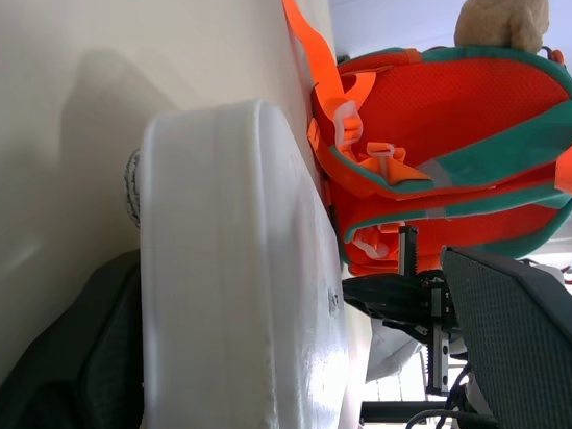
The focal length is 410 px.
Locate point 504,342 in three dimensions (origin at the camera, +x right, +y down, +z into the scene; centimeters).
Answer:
(3.9, 2.3, 7.3)

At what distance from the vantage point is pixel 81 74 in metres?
0.096

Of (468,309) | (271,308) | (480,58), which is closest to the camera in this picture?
(271,308)

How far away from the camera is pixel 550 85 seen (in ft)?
1.154

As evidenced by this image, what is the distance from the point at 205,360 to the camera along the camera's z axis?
0.062 meters

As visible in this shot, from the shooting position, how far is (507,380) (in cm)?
7.1

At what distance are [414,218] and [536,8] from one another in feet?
0.671

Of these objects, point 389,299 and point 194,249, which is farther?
point 389,299

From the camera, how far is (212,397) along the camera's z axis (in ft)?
0.200

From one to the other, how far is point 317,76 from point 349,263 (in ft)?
0.732

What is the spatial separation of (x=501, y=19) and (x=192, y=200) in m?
0.392

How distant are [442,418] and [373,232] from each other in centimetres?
19.5

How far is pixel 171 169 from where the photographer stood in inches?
2.70

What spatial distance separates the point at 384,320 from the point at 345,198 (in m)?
0.160

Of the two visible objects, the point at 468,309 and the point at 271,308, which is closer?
the point at 271,308

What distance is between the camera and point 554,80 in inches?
13.82

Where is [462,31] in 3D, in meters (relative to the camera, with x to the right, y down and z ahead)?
(0.164, -0.170, 0.388)

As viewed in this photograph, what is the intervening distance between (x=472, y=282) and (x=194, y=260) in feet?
0.194

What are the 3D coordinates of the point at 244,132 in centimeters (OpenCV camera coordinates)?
(-0.7, -1.4, 7.0)

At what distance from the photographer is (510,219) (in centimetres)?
41.3

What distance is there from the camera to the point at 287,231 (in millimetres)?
74

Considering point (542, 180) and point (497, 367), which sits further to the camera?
point (542, 180)

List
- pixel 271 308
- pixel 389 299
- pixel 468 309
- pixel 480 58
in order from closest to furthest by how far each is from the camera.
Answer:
pixel 271 308 → pixel 468 309 → pixel 389 299 → pixel 480 58
